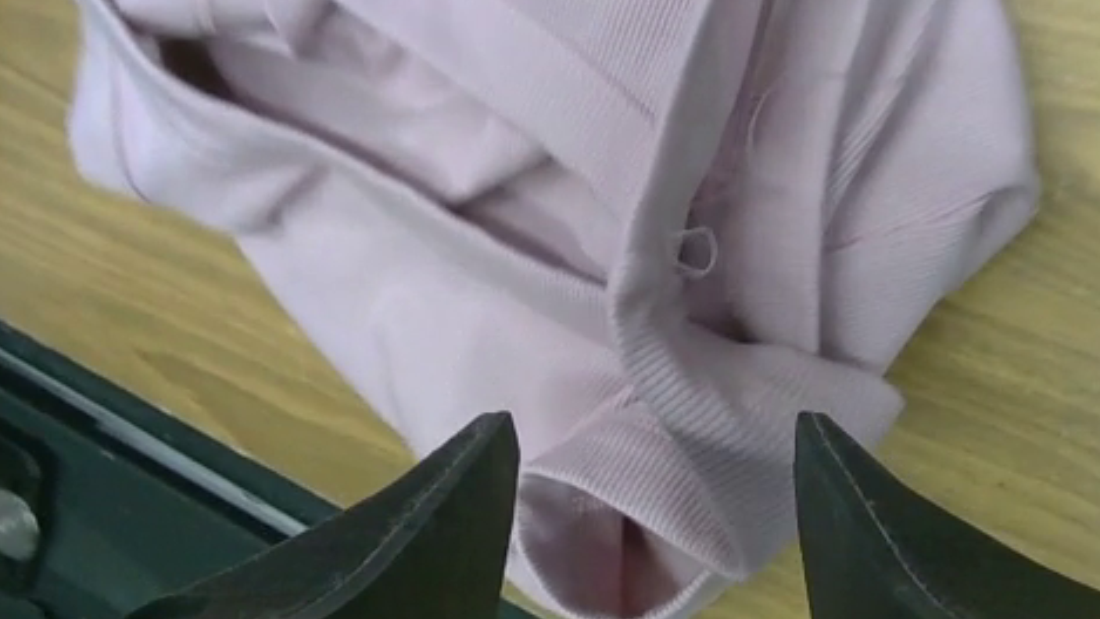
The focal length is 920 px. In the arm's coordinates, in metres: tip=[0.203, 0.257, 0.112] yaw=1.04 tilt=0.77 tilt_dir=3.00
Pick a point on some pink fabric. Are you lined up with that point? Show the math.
Pink fabric: at (601, 104)
Spot straight below the gripper: (693, 404)
Error right in the image ≈ -0.037 m
Error up in the image ≈ 0.056 m
Image right, in the arm's axes = (cos(yaw), sin(yaw)) = (cos(1.04), sin(1.04)) = (0.506, 0.862)
Image up, in the arm's axes = (-sin(yaw), cos(yaw)) = (-0.862, 0.506)
Move = error right × image right + error up × image up = -0.037 × (0.506, 0.862) + 0.056 × (-0.862, 0.506) = (-0.067, -0.004) m
New position = tip + move = (0.203, 0.257) + (-0.067, -0.004) = (0.136, 0.253) m
Length of the move = √((-0.067)² + (-0.004)²) = 0.067 m
Lined up (within 0.02 m)? 0.067 ≥ 0.02, so no
